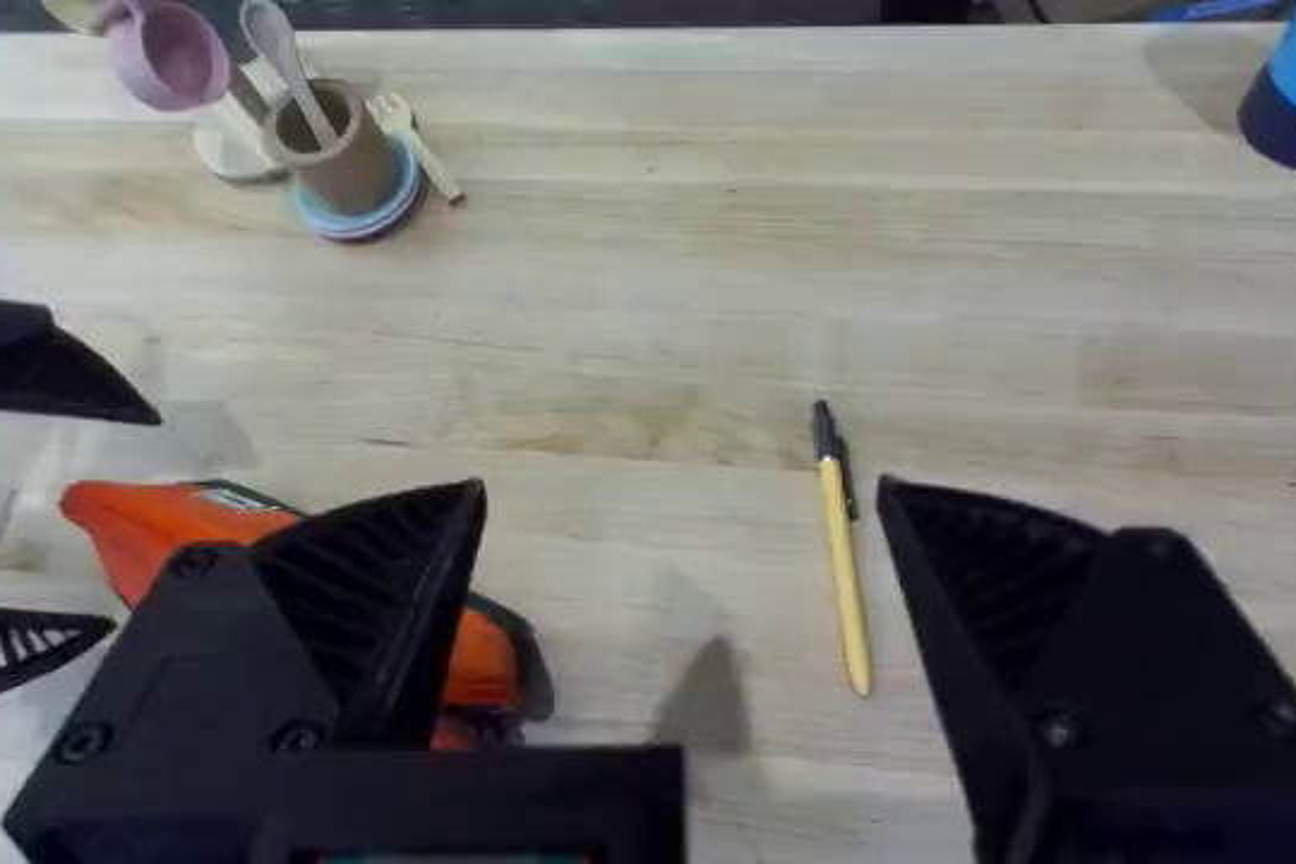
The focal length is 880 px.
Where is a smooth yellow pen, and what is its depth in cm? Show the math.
Position in the image: (838, 502)
Edge pixels: (824, 400), (865, 695)
Size in pixels = √((865 − 824)² + (695 − 400)²) = 298 px
True size ≈ 14.6 cm
Depth = focal length × true size / size in pixels = 880 × 14.6 / 298 = 43.1 cm
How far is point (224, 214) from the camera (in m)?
0.568
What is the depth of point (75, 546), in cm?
47.8
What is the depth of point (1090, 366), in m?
0.452
